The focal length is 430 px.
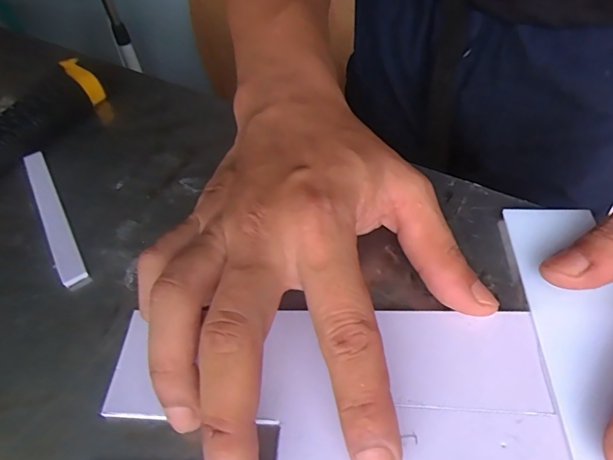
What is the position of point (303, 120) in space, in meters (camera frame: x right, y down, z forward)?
(-0.002, -0.048, 0.189)

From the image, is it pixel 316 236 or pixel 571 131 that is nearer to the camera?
pixel 316 236

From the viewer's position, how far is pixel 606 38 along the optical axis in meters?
0.383

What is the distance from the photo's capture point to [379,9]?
1.498 ft

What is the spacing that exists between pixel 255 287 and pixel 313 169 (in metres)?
0.053

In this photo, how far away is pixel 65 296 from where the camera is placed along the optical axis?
0.657ft

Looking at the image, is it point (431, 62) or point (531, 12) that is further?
point (431, 62)

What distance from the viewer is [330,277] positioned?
0.148m

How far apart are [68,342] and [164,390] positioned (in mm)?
67

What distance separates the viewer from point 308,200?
0.157 metres

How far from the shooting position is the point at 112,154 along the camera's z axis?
263 millimetres

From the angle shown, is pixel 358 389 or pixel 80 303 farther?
pixel 80 303

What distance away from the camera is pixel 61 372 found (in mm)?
177

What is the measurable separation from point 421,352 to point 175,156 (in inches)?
6.90

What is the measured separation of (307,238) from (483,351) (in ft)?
0.265

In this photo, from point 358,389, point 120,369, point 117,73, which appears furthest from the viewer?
point 117,73

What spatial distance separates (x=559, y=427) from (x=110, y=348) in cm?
17.3

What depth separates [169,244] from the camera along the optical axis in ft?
0.563

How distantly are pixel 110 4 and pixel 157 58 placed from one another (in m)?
0.221

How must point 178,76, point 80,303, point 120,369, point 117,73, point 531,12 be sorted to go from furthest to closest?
point 178,76 → point 531,12 → point 117,73 → point 80,303 → point 120,369

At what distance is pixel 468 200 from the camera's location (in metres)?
0.216

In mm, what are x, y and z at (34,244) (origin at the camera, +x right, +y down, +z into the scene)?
(-140, 7, 221)

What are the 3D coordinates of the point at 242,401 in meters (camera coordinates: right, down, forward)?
(-0.020, 0.053, 0.133)
